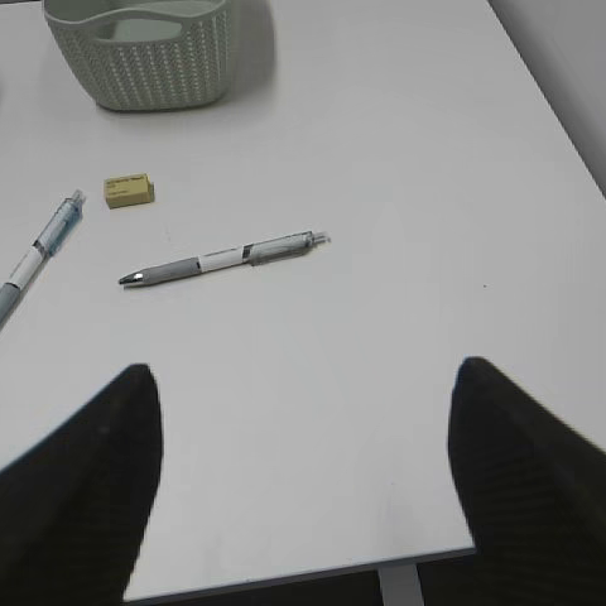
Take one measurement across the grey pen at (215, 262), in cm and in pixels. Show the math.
Actual size ≈ 14.6 cm
Endpoints: (122, 284), (329, 237)
Size in pixels = √((329 - 122)² + (284 - 237)²) = 212 px
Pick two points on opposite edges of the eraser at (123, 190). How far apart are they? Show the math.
Actual size ≈ 3.4 cm
Endpoints: (105, 194), (153, 186)
Size in pixels = √((153 - 105)² + (194 - 186)²) = 49 px
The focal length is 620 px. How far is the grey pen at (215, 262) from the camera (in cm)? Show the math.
Depth = focal length × actual size / size in pixels = 620 × 14.6 / 212 = 42.7 cm
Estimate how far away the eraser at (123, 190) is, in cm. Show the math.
Depth = focal length × actual size / size in pixels = 620 × 3.4 / 49 = 43.0 cm
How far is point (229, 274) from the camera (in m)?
0.424
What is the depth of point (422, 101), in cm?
53.5
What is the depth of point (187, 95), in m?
0.517
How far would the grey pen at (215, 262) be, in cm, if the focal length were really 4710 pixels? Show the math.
Depth = focal length × actual size / size in pixels = 4710 × 14.6 / 212 = 324.4 cm
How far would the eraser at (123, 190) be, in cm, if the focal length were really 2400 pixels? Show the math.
Depth = focal length × actual size / size in pixels = 2400 × 3.4 / 49 = 166.5 cm
